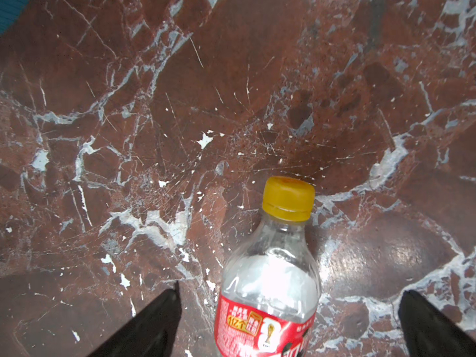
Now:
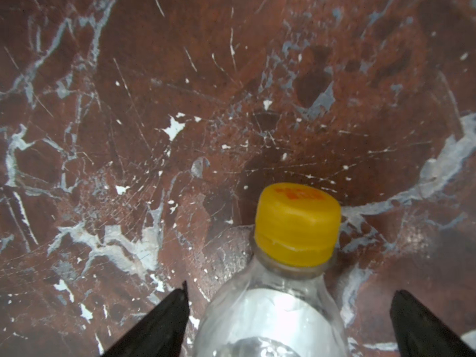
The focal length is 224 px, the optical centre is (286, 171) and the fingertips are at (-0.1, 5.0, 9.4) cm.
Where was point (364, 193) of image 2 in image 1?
[334, 186]
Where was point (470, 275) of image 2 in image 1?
[405, 243]
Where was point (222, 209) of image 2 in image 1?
[236, 198]
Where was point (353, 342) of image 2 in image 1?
[328, 296]
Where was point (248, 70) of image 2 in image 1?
[258, 104]
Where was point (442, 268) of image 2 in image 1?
[386, 238]
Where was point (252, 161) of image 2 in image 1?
[258, 164]
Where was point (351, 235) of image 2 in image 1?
[325, 215]
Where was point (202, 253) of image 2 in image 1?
[220, 230]
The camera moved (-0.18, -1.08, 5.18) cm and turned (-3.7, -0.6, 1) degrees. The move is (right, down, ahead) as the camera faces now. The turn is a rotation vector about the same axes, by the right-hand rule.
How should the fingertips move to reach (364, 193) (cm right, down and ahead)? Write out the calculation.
In image 1: (334, 186)
Lens distortion: small
Corrected for the turn = (334, 186) rotated by (3.7, 0.6, -1) degrees = (336, 171)
Parallax in x = 336 - 364 = -28 px
Pixels from centre = 336 - 286 = 50 px
Depth = (focal length * move right - pixels from centre * move ahead) / parallax = (224 * (-0.18) - 50 * 5.18) / (-28) = (-40.32 - 259) / (-28) = -299.32 / (-28) = 10.7 cm
Right of the camera = (x - centre x) * depth / focal length = (364 - 286) * 10.7 / 224 = 3.7 cm
Down from the camera = (y - centre y) * depth / focal length = (193 - 171) * 10.7 / 224 = 1.1 cm
From the fingertips = (right, down, depth) - fingertips = (3.7, 1.1, 10.7) - (-0.1, 5.0, 9.4) = (3.8, -3.9, 1.3) cm
Between the fingers? no
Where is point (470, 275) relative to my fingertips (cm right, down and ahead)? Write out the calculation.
In image 1: (405, 243)
Lens distortion: small
Corrected for the turn = (405, 243) rotated by (3.7, 0.6, -1) degrees = (407, 226)
Parallax in x = 407 - 470 = -63 px
Pixels from centre = 407 - 286 = 121 px
Depth = (focal length * move right - pixels from centre * move ahead) / parallax = (224 * (-0.18) - 121 * 5.18) / (-63) = (-40.32 - 626.78) / (-63) = -667.1 / (-63) = 10.6 cm
Right of the camera ~ 8.7 cm
Down from the camera ~ 4.6 cm
From the fingertips = (right, down, depth) - fingertips = (8.7, 4.6, 10.6) - (-0.1, 5.0, 9.4) = (8.8, -0.4, 1.2) cm
Between the fingers? no
